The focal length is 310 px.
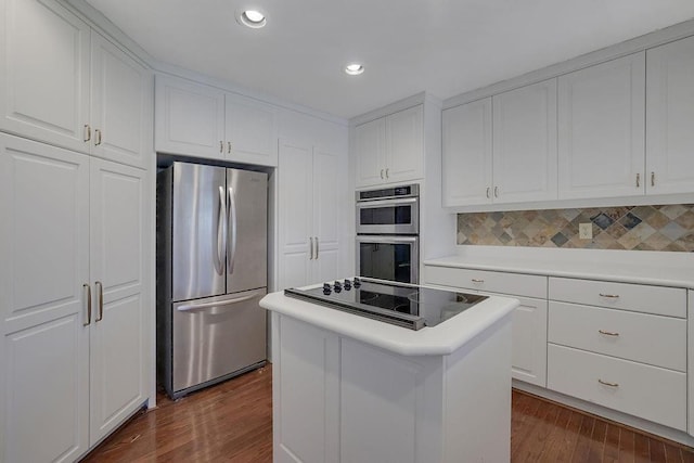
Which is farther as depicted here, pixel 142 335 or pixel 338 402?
pixel 142 335

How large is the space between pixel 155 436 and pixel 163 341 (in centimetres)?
73

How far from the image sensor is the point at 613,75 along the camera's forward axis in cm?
206

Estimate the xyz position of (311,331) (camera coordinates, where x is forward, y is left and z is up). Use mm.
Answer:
(1325, 149, -421)

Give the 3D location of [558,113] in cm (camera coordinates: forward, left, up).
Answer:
(229, -154, 86)

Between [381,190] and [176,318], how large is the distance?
80.1 inches

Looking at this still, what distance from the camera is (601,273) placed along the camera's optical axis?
1.95 meters

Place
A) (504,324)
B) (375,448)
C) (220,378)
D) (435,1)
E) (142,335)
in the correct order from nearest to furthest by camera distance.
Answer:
1. (375,448)
2. (504,324)
3. (435,1)
4. (142,335)
5. (220,378)

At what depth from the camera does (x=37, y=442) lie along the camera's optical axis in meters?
1.36

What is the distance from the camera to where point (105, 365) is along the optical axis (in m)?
1.75

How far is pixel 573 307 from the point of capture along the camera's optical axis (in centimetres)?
202

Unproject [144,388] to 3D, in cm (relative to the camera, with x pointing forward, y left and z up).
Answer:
(206, 133, -103)

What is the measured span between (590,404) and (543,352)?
38cm

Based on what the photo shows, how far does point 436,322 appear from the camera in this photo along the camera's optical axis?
108 centimetres

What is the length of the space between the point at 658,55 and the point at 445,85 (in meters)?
1.29

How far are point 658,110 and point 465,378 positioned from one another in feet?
7.00

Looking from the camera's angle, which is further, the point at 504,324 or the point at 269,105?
the point at 269,105

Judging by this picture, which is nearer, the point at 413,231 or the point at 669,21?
the point at 669,21

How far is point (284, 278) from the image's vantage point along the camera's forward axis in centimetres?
283

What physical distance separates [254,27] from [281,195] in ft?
4.35

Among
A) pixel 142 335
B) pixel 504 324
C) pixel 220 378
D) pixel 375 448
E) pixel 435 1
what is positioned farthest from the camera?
pixel 220 378

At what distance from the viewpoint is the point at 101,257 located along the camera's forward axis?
171 cm

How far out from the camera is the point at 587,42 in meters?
1.99
